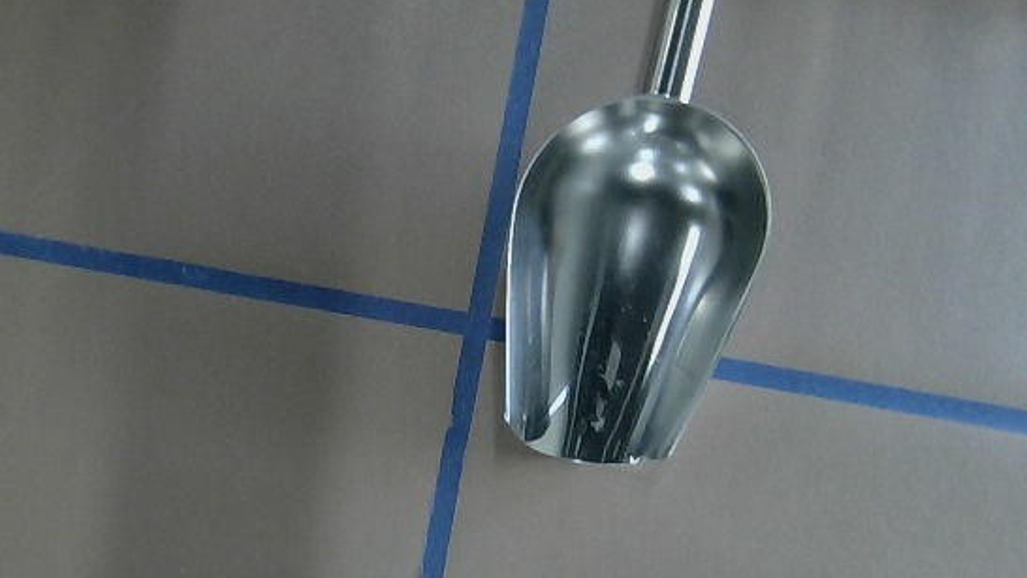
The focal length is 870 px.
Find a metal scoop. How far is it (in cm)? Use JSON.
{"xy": [644, 202], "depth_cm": 32.9}
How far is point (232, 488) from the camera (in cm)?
36.6
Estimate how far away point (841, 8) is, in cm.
36.6
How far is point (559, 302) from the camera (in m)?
0.341
